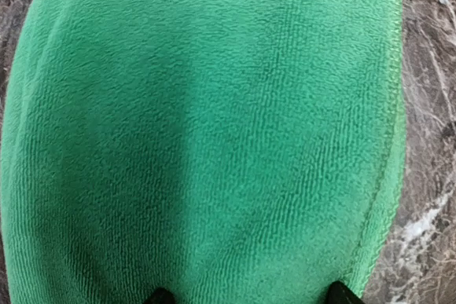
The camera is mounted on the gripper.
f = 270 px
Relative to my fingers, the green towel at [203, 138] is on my left.
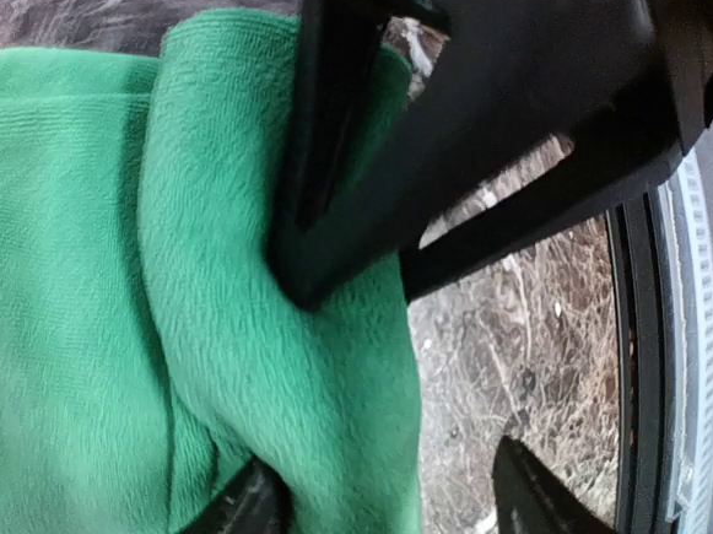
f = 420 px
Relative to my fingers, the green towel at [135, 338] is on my left.
